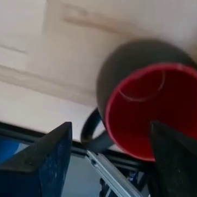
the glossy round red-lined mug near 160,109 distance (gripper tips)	14.6 cm
